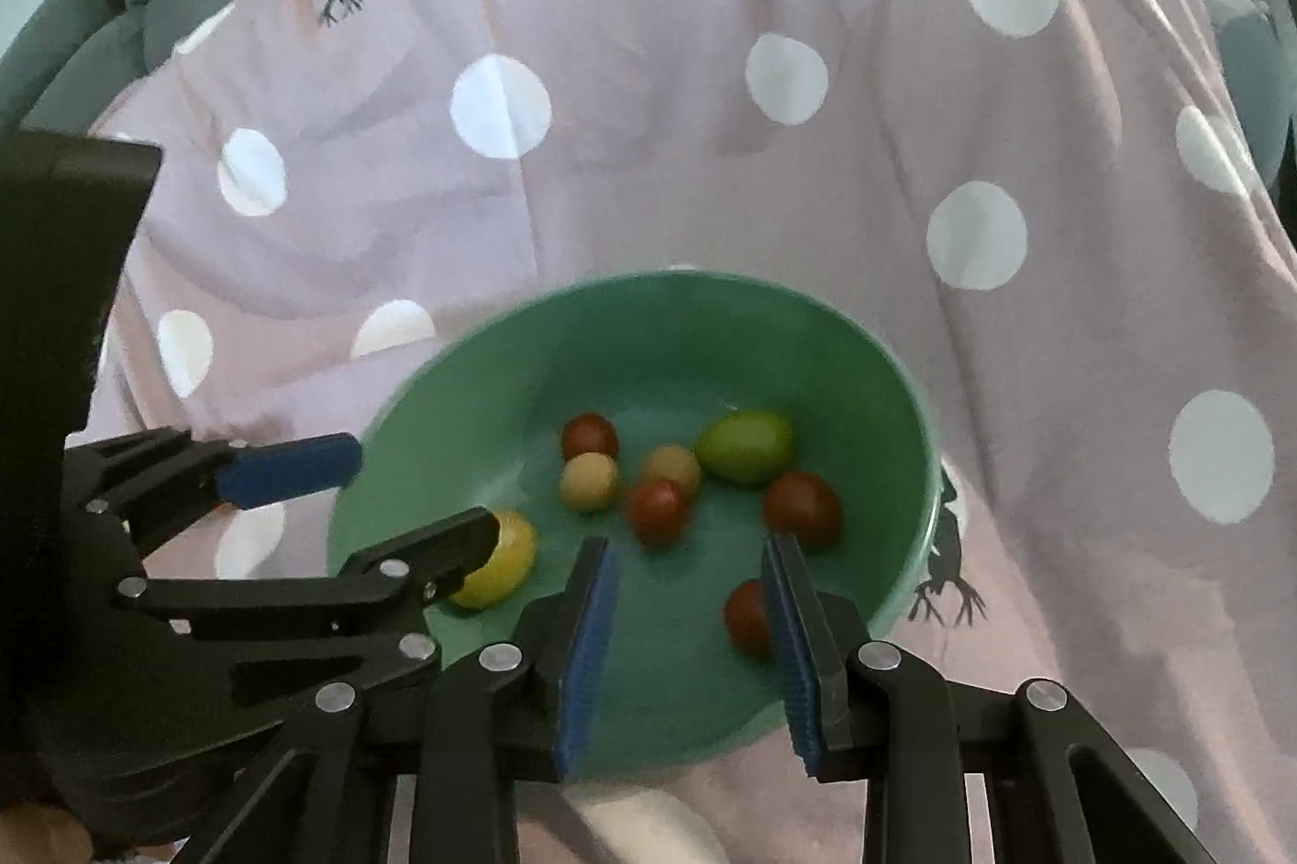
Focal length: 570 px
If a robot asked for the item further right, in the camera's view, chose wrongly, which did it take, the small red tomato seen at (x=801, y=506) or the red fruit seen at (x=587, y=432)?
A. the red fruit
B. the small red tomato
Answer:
A
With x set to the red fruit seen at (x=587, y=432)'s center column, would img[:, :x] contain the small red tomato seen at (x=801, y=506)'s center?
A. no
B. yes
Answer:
A
